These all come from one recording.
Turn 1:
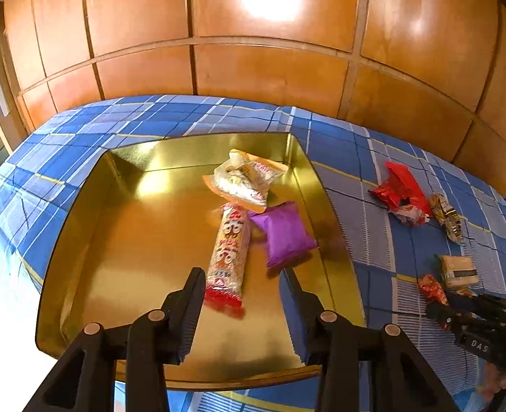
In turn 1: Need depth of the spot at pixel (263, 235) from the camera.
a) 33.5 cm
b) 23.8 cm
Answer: b
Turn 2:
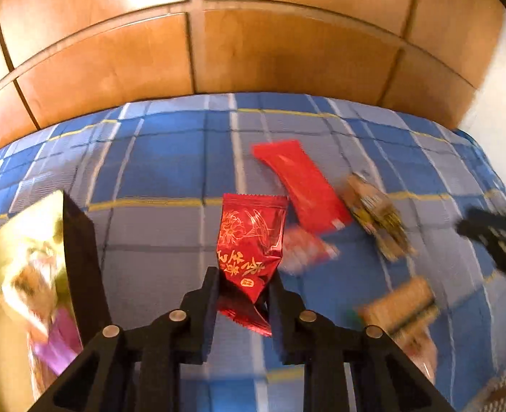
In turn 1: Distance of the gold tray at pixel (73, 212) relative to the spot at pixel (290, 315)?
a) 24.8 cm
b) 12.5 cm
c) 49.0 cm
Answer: a
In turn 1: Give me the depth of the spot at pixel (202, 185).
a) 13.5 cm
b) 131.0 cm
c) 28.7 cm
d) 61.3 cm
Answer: c
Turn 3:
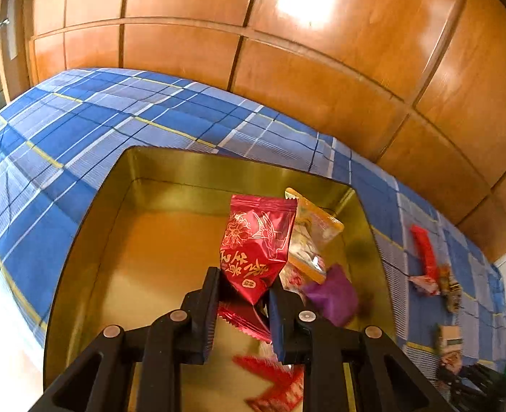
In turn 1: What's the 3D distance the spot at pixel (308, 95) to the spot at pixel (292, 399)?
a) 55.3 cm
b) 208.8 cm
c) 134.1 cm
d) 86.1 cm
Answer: a
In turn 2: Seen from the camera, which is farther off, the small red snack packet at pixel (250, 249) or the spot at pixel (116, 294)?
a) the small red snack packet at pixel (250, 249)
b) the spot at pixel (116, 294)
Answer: b
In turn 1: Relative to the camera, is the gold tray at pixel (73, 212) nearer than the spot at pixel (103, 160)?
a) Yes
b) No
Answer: a
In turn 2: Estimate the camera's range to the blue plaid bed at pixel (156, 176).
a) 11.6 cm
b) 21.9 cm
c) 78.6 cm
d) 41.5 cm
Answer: b
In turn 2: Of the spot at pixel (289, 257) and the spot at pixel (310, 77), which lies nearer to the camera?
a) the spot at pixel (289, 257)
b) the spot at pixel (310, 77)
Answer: a
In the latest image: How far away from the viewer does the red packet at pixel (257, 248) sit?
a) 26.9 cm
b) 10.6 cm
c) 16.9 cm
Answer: b
